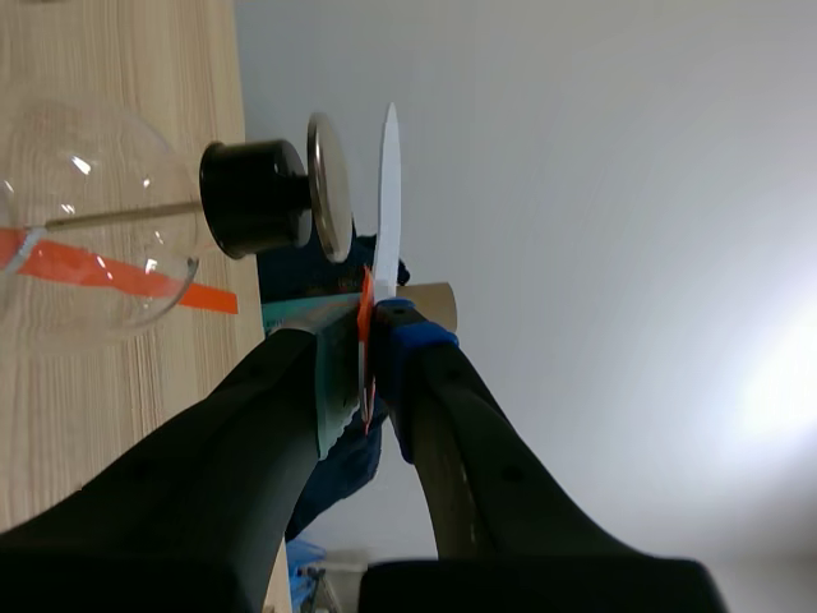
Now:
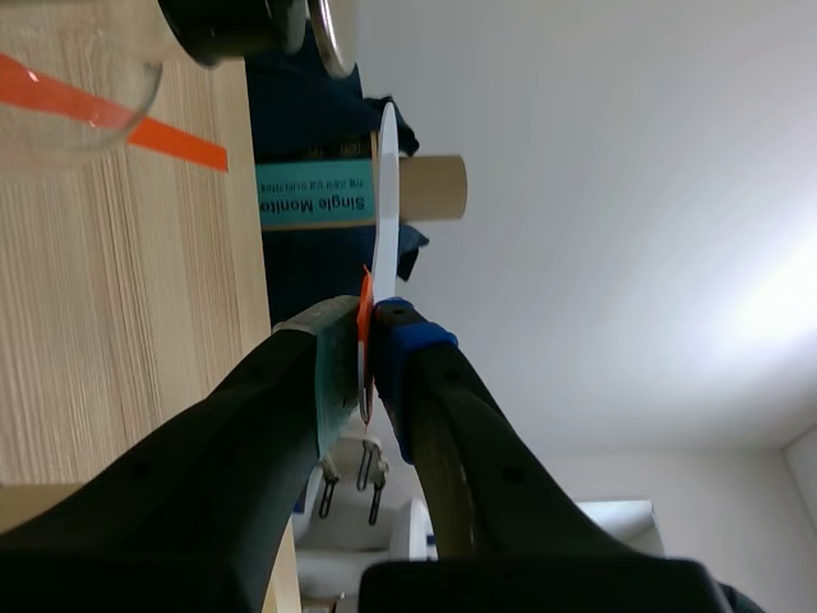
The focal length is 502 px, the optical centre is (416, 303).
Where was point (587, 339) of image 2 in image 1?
[595, 444]
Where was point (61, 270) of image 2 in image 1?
[95, 417]
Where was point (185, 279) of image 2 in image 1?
hidden
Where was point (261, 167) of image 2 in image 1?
[266, 305]
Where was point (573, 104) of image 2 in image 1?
[549, 224]
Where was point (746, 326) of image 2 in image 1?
[752, 418]
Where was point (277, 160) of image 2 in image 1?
[281, 298]
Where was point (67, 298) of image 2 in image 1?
[98, 443]
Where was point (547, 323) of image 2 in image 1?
[552, 431]
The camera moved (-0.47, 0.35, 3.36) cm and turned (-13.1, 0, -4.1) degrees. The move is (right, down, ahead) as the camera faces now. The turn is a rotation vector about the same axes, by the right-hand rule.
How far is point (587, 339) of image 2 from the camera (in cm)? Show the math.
In image 1: (595, 444)
Lens distortion: small
Corrected for the turn = (595, 444) rotated by (13.1, 0, 4.1) degrees = (582, 338)
Shift in x = 582 - 587 = -5 px, too small to triangulate
Depth ~ 157.7 cm
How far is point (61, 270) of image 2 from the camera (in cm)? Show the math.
In image 1: (95, 417)
Lens distortion: small
Corrected for the turn = (95, 417) rotated by (13.1, 0, 4.1) degrees = (98, 278)
Shift in x = 98 - 61 = 37 px
Pixels from centre = 98 - 416 = -318 px
Depth = (focal length * move right - pixels from centre * move ahead) / shift = (502 * (-0.47) - (-318) * 3.36) / 37 = (-235.94 - (-1068.48)) / 37 = 832.54 / 37 = 22.5 cm
